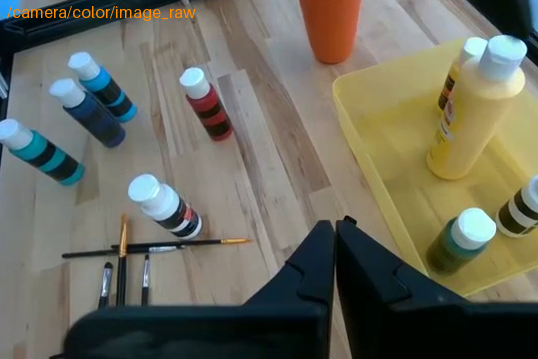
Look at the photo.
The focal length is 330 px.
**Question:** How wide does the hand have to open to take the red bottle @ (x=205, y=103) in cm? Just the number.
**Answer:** 3.3

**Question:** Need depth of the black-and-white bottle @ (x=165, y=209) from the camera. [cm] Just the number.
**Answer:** 30.9

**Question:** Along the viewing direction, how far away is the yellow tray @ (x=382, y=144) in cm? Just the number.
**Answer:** 40.5

